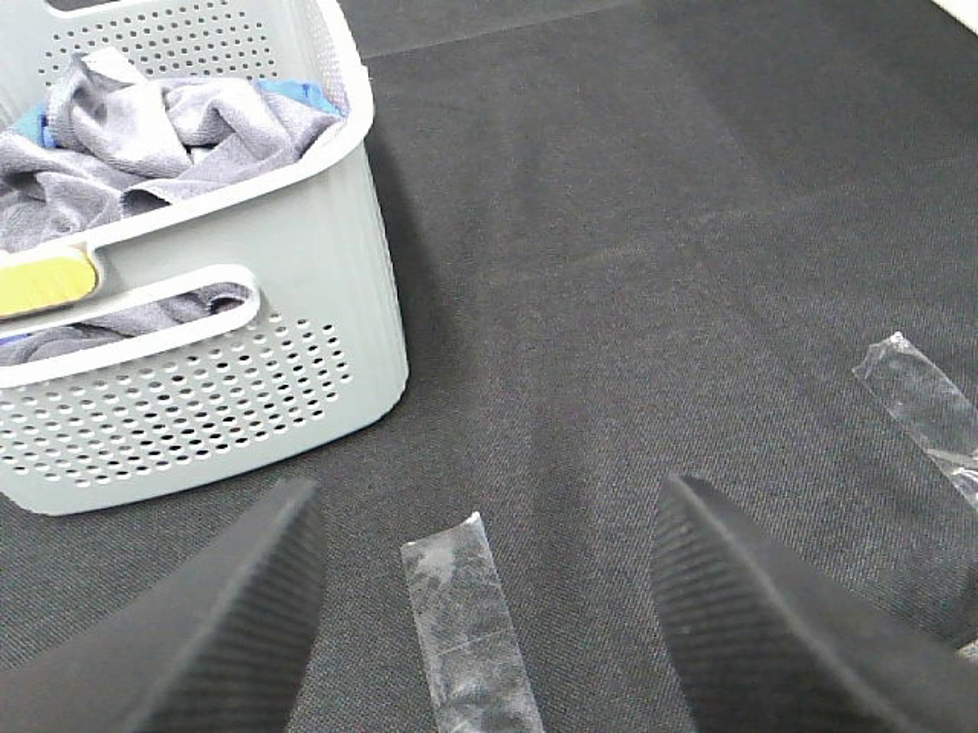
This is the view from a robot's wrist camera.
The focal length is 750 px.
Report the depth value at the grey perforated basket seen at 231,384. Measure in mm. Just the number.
363
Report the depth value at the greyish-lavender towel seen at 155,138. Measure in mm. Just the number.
480
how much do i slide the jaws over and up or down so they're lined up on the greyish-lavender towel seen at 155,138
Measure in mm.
203 to the left, then 17 up
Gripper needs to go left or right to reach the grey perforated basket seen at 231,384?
left
